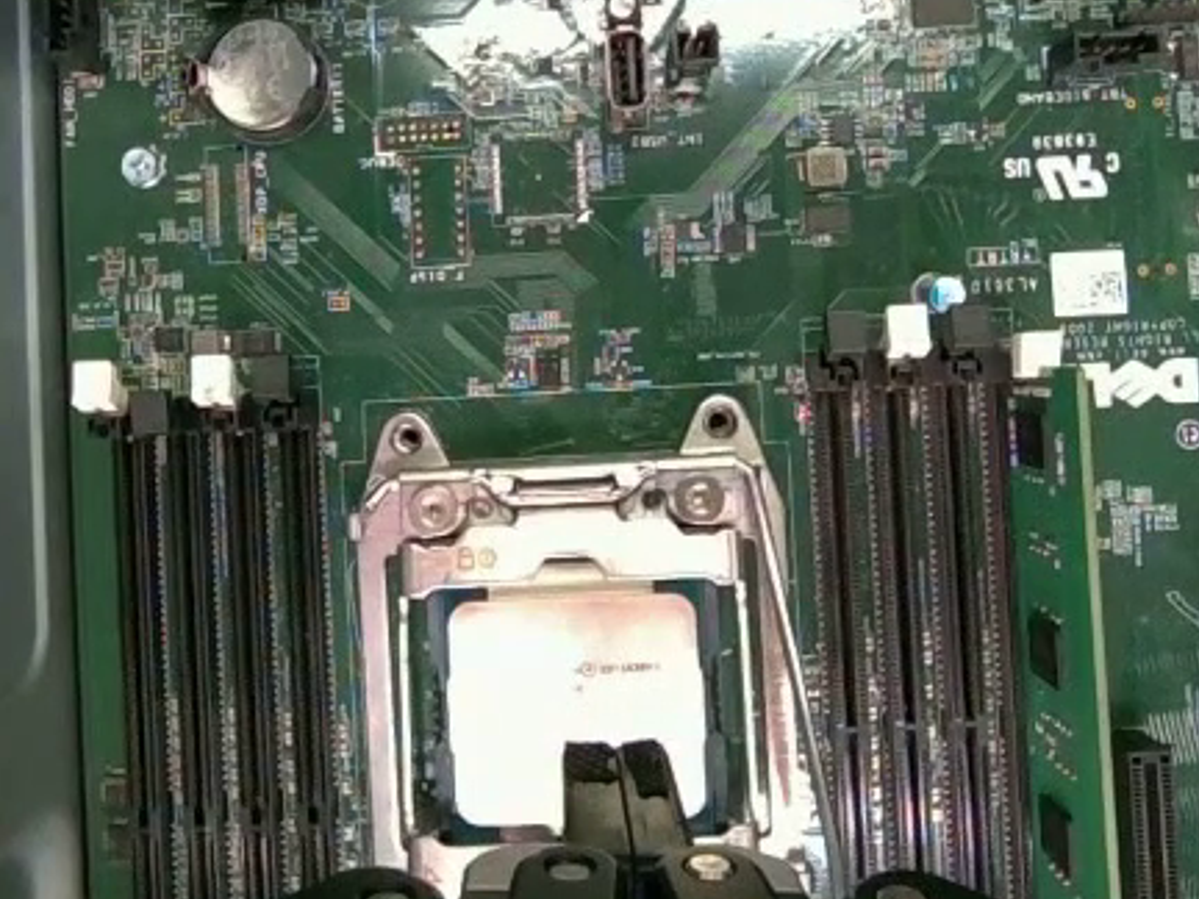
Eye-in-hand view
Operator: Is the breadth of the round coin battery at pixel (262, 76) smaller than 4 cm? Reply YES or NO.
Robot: YES
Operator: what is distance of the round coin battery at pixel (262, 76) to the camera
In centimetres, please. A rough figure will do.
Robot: It's about 19 cm away.
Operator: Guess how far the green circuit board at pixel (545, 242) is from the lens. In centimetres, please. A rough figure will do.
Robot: I'd estimate 20 cm.
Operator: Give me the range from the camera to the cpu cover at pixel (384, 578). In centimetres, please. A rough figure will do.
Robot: Approximately 19 cm.
